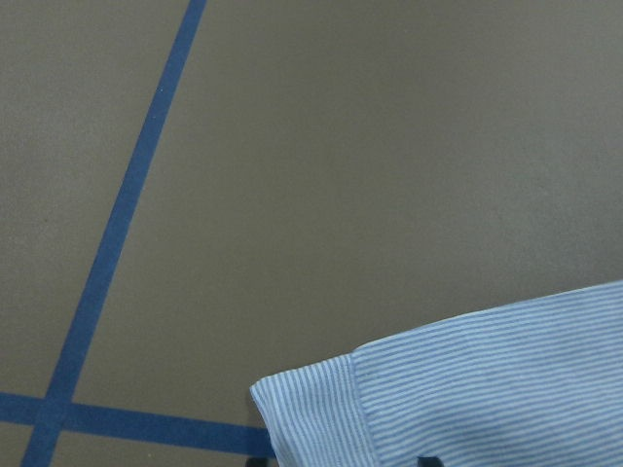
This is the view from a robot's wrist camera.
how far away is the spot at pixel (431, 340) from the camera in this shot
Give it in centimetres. 19.6 centimetres
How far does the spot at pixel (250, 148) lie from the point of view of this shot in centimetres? 23.3 centimetres
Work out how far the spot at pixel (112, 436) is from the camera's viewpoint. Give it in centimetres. 16.8 centimetres
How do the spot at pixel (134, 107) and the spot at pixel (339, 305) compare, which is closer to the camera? the spot at pixel (339, 305)
